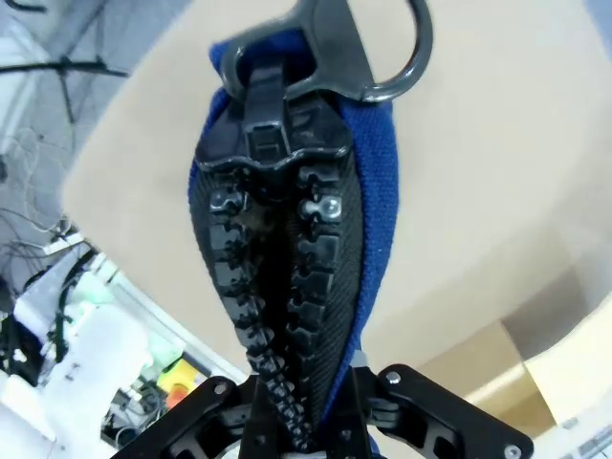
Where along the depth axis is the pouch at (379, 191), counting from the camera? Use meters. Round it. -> Looks like 0.08 m.
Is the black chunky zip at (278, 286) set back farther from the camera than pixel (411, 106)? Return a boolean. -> false
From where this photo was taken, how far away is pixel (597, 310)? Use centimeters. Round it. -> I'd estimate 29 cm.
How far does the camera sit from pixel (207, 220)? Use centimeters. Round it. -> 7 cm.
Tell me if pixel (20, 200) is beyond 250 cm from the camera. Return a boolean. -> false
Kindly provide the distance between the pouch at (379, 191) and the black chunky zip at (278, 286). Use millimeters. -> Roughly 33 mm.
